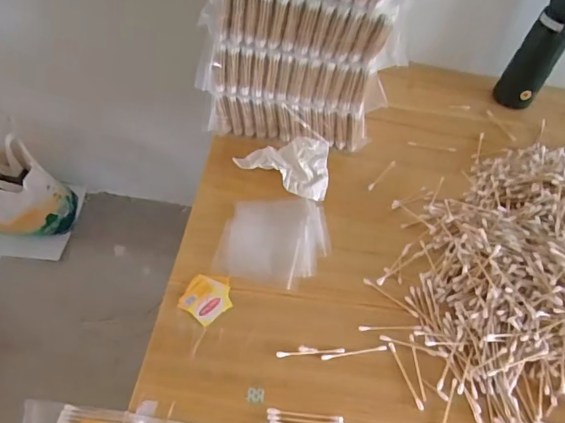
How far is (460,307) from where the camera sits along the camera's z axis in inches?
22.22

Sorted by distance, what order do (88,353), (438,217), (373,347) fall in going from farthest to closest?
(88,353) > (438,217) > (373,347)

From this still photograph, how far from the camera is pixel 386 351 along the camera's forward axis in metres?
0.529

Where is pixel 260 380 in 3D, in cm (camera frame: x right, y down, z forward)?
(-2.3, 17.6, 49.3)

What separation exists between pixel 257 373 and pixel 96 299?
3.026 feet

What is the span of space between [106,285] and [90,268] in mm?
87

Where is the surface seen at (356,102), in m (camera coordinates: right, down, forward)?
(0.102, -0.150, 0.648)

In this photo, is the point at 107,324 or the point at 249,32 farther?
the point at 107,324

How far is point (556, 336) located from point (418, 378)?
0.175m

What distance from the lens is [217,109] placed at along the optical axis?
27.02 inches

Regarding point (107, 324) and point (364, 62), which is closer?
point (364, 62)

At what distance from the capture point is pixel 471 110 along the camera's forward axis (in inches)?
32.48

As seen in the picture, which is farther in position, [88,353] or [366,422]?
[88,353]

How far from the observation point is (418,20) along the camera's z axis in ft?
2.816

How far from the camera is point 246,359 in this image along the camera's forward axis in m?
0.506

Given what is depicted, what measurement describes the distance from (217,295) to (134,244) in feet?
2.902

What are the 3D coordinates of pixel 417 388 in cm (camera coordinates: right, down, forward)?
(14.5, 19.2, 51.0)

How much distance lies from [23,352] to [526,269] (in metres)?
1.219

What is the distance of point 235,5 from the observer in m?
0.554

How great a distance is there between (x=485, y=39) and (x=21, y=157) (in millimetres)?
1115

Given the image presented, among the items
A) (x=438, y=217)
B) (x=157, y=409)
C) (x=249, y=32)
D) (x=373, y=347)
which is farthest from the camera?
(x=438, y=217)

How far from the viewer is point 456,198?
0.680 metres

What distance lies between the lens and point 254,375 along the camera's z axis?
49.6cm
